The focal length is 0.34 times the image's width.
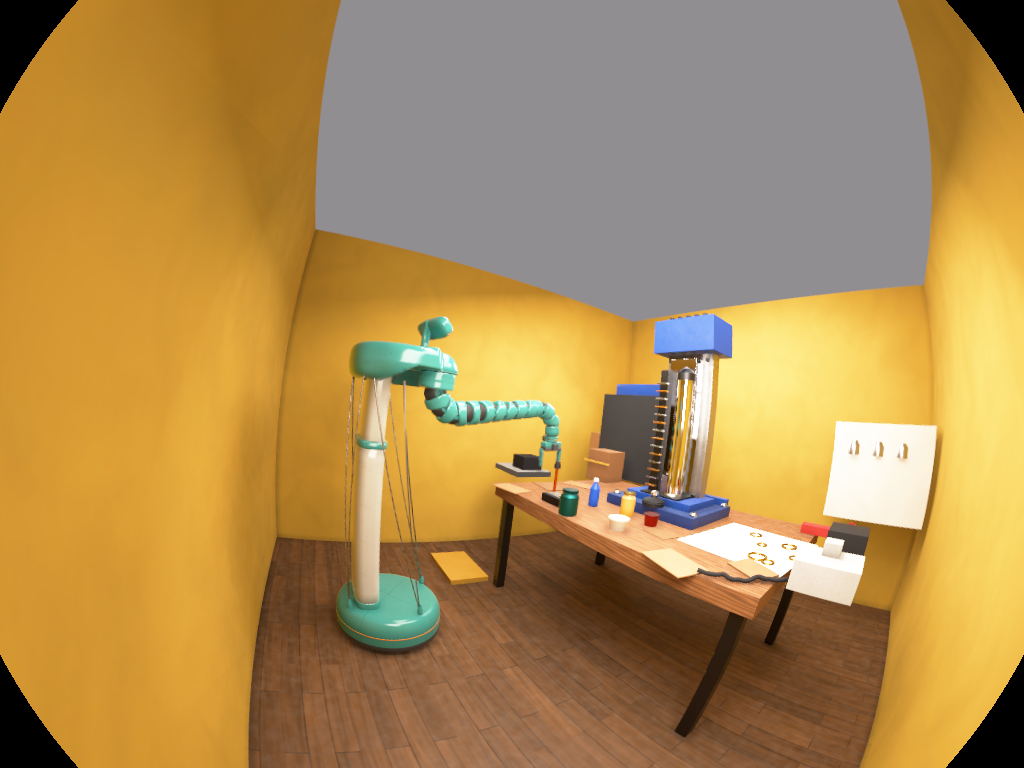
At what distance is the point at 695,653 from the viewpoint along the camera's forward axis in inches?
51.41

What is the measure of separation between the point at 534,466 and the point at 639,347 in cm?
205.7

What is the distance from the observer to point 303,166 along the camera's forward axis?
1.176 metres

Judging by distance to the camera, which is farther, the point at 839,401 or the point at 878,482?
the point at 839,401

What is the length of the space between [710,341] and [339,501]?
8.988 feet

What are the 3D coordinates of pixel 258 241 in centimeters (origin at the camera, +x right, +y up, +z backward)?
(-87.9, 49.4, -91.7)

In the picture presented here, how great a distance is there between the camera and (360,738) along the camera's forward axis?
26.70 inches

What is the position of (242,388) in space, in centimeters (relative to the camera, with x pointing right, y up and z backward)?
(-105.4, -1.8, -108.3)

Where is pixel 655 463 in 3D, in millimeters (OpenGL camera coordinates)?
(822, -456, -1852)

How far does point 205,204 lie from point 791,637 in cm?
310.2

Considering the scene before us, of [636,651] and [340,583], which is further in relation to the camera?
[340,583]

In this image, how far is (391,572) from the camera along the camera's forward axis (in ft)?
6.740

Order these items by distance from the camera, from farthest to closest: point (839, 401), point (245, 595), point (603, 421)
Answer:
point (603, 421) → point (839, 401) → point (245, 595)

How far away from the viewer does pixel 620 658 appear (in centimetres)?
134.4

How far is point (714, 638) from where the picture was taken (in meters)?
1.414

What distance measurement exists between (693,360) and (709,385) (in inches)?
6.65

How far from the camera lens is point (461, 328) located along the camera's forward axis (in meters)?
2.872

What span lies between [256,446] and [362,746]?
1441mm

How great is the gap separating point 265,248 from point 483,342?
2.070 metres

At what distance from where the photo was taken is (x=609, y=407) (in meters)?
3.002

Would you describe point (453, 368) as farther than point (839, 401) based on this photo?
No

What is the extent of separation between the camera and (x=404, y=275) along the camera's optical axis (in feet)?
8.586

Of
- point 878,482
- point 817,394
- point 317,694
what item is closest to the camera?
point 317,694
